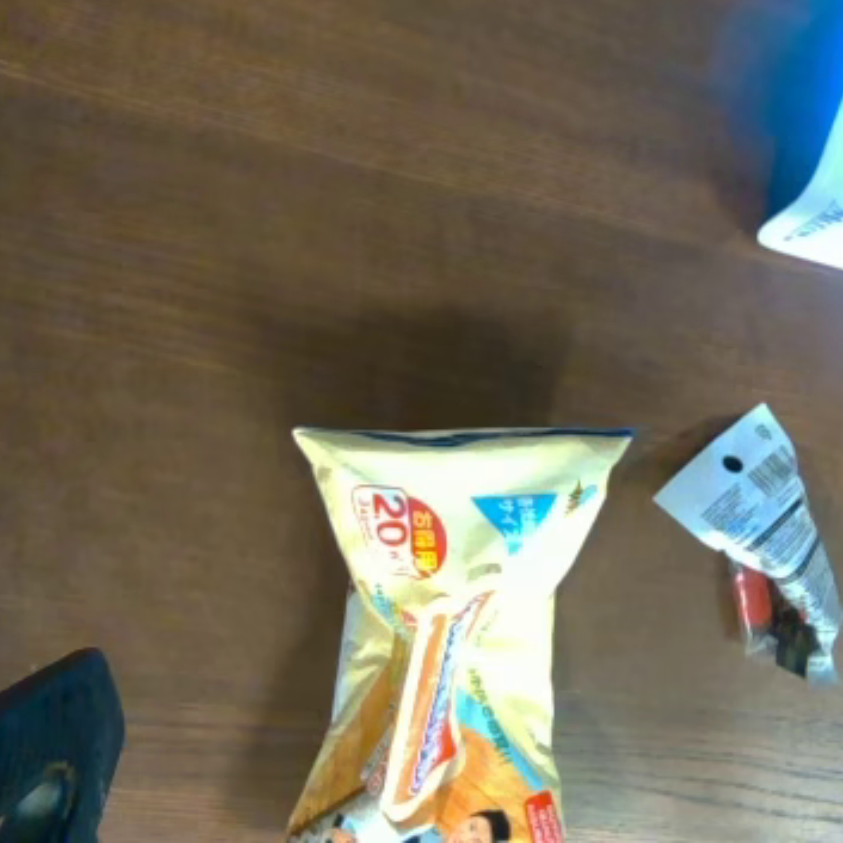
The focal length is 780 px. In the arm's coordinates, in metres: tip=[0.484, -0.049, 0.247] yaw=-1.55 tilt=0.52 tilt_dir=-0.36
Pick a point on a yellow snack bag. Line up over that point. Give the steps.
Yellow snack bag: at (464, 507)
Where the gripper would land: (395, 521)
Offset right in the image ≈ 0.025 m
Offset up in the image ≈ 0.004 m
Image right, in the arm's axes = (cos(yaw), sin(yaw)) = (cos(-1.55), sin(-1.55)) = (0.021, -1.000)
Image up, in the arm's axes = (-sin(yaw), cos(yaw)) = (1.000, 0.021)
Move = offset right · image right + offset up · image up = 0.025 · (0.021, -1.000) + 0.004 · (1.000, 0.021) = (0.005, -0.025) m
Goal = tip + move = (0.484, -0.049) + (0.005, -0.025) = (0.489, -0.074) m
Length of the move = √(0.005² + (-0.025)²) = 0.025 m
Already lined up (within 0.02 m)? 0.025 ≥ 0.02, so no
